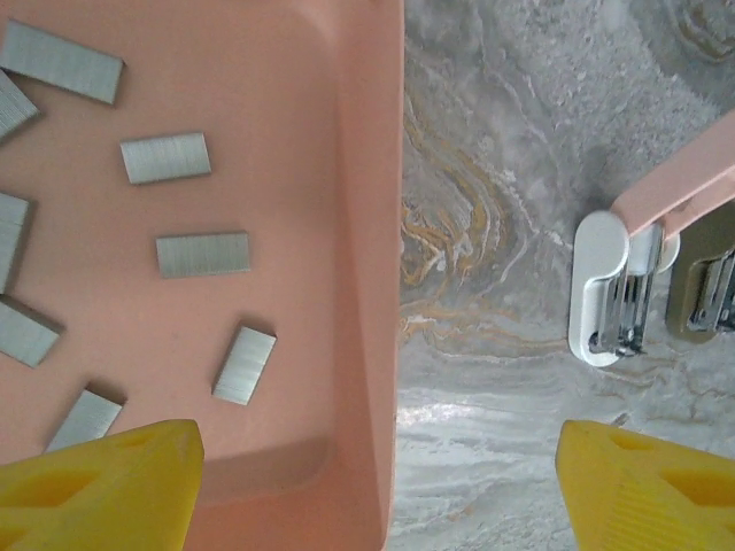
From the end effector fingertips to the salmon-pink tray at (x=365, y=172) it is 7 cm.
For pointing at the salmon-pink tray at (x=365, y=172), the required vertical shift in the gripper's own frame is up.
